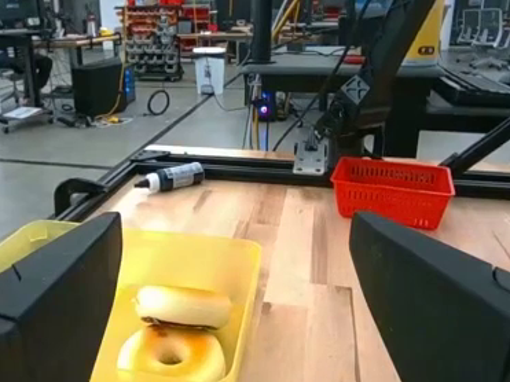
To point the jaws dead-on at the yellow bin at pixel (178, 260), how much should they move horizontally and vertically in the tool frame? Left 3.3 centimetres, then down 21.1 centimetres.
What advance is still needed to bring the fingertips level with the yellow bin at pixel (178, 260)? About 30.0 centimetres.
